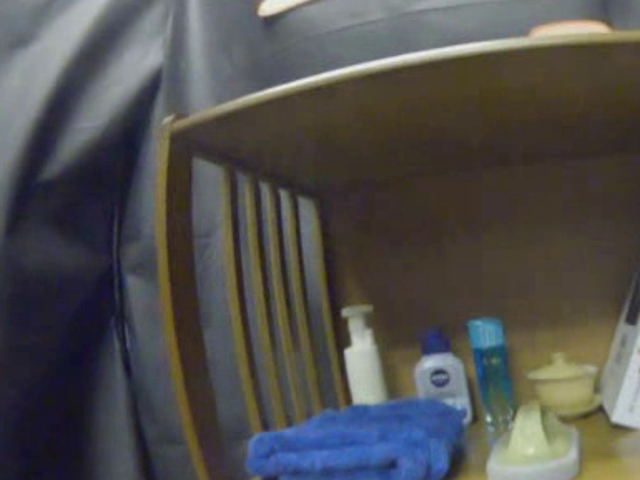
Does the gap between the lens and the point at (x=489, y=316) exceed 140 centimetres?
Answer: nope
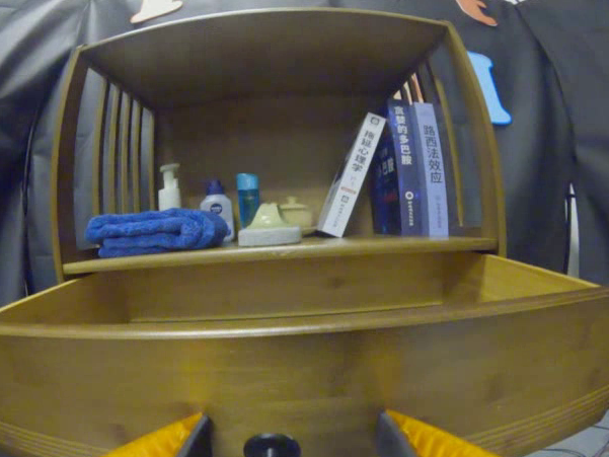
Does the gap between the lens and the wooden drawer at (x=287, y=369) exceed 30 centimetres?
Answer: nope
